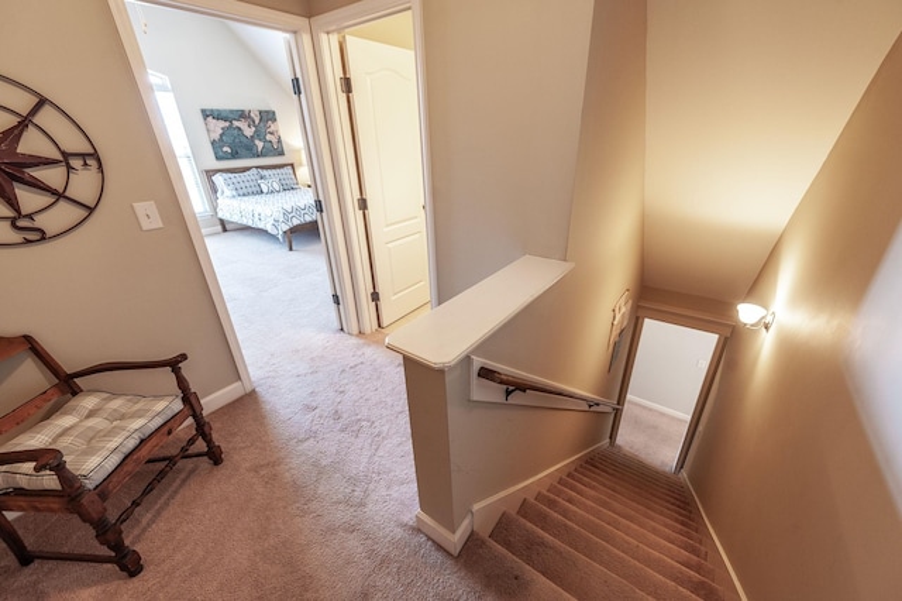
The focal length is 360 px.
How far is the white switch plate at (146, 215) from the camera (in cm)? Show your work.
Endpoints: (142, 201), (153, 230)
Actual size ~ 14.2 cm
Size in pixels = sqrt((153 - 142)**2 + (230 - 201)**2) = 31 px
Depth = focal length * actual size / size in pixels = 360 * 14.2 / 31 = 164.9 cm
